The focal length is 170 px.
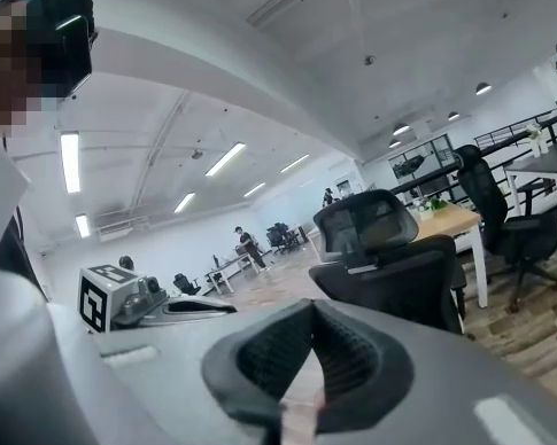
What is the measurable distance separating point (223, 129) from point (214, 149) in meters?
0.779

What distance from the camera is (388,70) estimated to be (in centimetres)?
266.3

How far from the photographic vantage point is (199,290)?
5.472 m

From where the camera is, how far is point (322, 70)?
8.345 feet

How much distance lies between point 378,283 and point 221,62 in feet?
4.653

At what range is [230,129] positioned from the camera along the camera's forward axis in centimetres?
376.0

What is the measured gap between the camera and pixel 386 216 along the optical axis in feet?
1.445

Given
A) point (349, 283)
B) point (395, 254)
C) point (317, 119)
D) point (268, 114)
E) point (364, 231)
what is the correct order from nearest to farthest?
point (395, 254), point (364, 231), point (349, 283), point (268, 114), point (317, 119)

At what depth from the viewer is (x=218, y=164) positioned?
3574 millimetres

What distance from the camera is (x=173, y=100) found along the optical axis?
212.1 cm

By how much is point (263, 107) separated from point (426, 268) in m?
1.610

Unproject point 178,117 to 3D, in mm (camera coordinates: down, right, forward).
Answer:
(-1668, -1704, 2474)

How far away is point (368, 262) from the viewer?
0.440m

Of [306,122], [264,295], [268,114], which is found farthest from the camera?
[264,295]

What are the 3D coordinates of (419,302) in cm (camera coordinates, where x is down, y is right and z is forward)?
(29.9, 48.8, 46.3)

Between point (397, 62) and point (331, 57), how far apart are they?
1818 mm

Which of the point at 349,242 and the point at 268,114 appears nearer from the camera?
the point at 349,242

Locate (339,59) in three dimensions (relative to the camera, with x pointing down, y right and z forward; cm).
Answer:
(-305.2, 98.2, 231.8)

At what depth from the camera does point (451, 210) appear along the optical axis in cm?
90.3

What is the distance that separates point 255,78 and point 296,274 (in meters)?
3.663

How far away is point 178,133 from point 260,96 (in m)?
2.774

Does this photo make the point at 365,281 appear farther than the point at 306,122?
No
